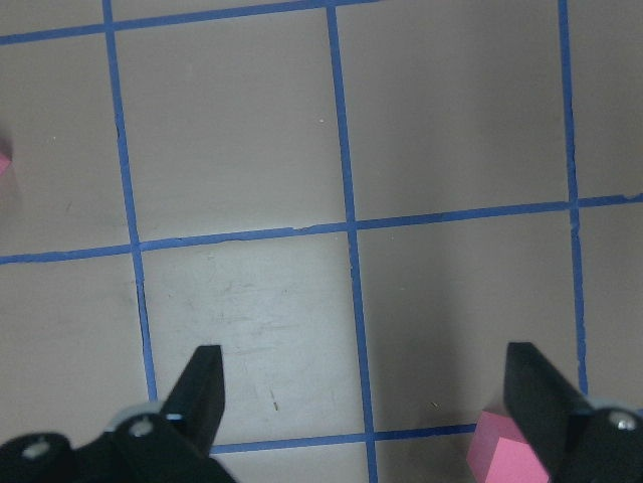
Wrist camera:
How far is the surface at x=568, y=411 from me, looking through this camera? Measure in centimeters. 10.6 cm.
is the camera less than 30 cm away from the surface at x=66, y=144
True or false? False.
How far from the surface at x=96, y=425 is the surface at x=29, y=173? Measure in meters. 0.288 m.
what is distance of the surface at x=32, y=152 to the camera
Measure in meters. 0.509 m.
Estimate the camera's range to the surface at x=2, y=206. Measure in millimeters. 512 mm.
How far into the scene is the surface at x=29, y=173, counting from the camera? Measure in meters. 0.510 m.
